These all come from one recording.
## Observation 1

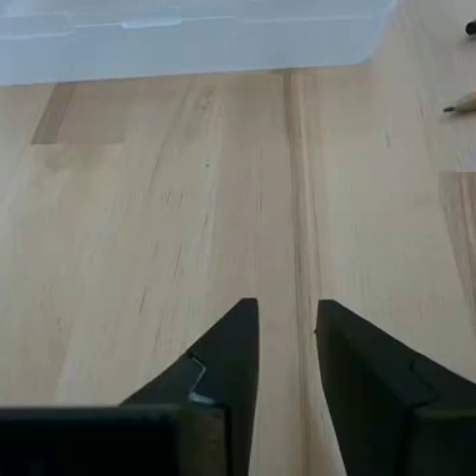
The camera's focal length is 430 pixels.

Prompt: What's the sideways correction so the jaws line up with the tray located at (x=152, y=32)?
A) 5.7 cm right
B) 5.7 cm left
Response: B) 5.7 cm left

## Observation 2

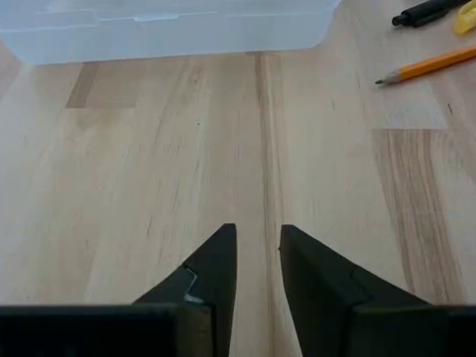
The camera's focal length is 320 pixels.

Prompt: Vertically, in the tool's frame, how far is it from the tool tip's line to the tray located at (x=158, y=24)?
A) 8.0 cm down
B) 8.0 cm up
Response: B) 8.0 cm up

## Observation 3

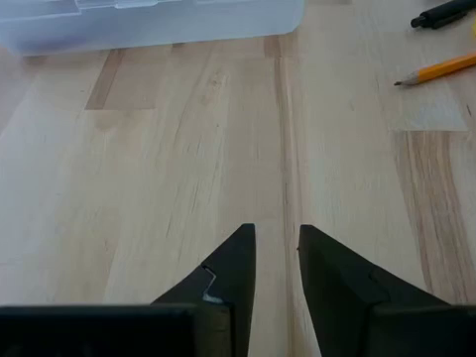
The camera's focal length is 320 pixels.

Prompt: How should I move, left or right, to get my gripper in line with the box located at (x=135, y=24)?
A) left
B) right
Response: A) left

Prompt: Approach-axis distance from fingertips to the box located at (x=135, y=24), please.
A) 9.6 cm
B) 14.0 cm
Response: B) 14.0 cm

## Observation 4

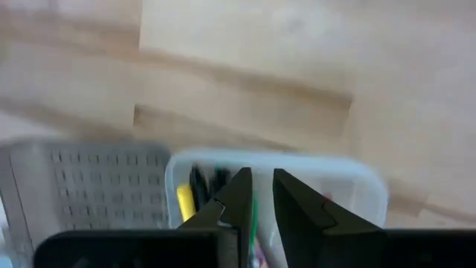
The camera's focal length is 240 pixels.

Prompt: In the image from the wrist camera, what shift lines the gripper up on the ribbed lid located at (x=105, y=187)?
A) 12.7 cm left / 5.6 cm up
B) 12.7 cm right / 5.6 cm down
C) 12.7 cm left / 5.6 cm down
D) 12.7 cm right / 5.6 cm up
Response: C) 12.7 cm left / 5.6 cm down

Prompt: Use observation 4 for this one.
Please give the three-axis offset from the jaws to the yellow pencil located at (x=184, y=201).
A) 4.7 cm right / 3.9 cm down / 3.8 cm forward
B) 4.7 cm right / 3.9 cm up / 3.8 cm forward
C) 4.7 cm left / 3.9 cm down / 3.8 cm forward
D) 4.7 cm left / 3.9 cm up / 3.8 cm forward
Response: C) 4.7 cm left / 3.9 cm down / 3.8 cm forward

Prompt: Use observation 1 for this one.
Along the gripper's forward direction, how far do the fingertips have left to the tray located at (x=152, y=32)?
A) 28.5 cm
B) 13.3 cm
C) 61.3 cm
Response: B) 13.3 cm

